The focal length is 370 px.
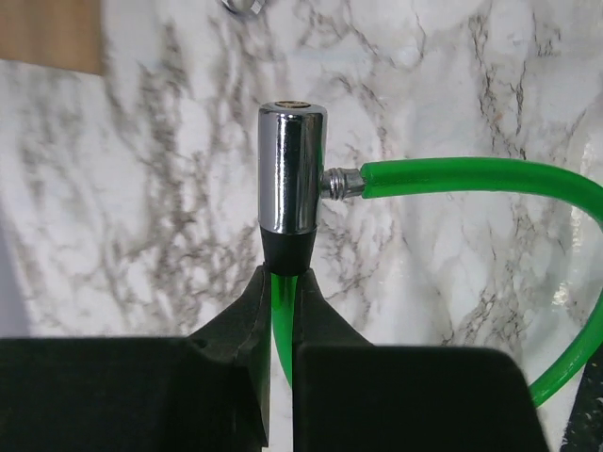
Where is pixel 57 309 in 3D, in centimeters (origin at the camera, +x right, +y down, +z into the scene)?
(-36.5, 11.6, 53.9)

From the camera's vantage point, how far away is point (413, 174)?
12.5 cm

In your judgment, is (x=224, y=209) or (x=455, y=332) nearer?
(x=455, y=332)

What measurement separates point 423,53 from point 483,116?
0.207 ft

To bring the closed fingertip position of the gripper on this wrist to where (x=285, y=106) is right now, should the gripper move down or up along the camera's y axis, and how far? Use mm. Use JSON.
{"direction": "up", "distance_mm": 55}

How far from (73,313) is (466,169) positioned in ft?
1.88

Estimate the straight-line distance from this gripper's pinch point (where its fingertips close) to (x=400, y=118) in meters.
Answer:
0.19

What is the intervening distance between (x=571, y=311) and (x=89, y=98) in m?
0.50

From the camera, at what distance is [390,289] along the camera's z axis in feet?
1.07

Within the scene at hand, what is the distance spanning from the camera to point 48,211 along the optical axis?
486mm

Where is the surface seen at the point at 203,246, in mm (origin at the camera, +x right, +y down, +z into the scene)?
(-109, 17, 396)

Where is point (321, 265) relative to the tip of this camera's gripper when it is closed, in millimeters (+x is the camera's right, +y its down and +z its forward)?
(23, 13, 196)

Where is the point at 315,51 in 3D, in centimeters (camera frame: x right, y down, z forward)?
(0.9, -14.4, 29.6)

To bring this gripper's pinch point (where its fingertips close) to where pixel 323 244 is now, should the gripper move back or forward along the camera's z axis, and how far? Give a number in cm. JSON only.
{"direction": "forward", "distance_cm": 19.0}

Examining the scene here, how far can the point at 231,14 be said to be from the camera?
315 mm

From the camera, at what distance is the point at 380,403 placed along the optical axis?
30 millimetres

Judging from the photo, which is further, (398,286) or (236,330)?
(398,286)

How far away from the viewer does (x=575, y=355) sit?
22.9cm

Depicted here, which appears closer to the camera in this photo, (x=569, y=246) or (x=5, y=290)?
(x=569, y=246)

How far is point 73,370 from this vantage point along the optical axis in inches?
1.23

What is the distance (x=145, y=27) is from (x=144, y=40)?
0.01 m

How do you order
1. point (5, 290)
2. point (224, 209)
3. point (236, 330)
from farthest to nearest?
point (5, 290) > point (224, 209) > point (236, 330)

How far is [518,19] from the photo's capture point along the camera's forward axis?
240mm

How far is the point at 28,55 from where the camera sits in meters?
0.41

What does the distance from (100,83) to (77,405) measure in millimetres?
449

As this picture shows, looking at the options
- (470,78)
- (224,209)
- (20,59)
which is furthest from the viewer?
(20,59)

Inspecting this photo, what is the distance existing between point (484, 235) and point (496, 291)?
47mm
